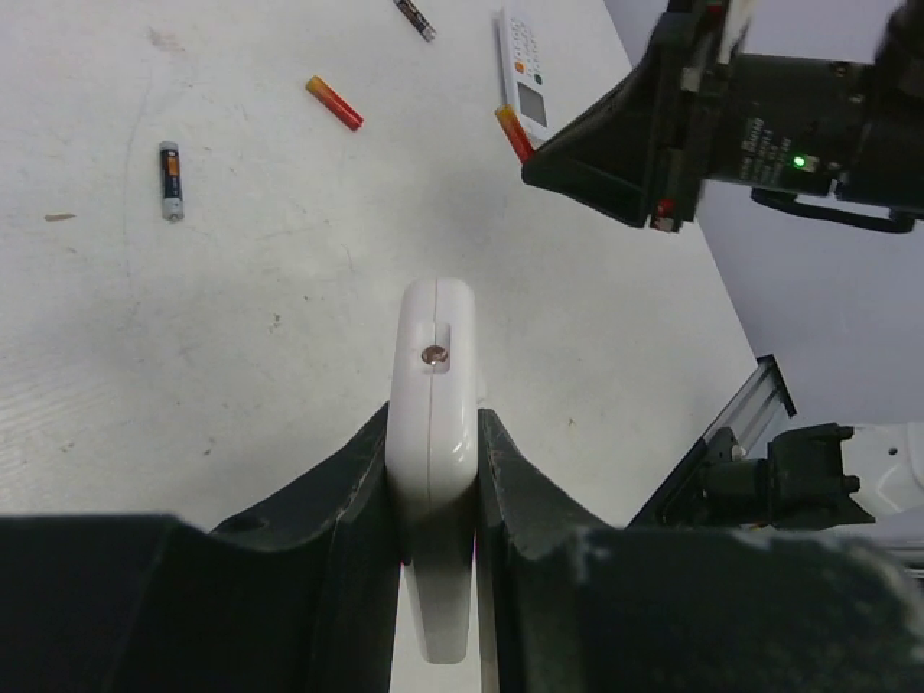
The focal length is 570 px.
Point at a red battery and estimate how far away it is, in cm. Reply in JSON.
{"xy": [334, 103], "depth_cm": 38.7}
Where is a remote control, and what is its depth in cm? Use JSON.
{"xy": [433, 361], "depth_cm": 11.1}
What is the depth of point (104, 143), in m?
0.288
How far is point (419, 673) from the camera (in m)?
0.331
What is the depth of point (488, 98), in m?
0.516
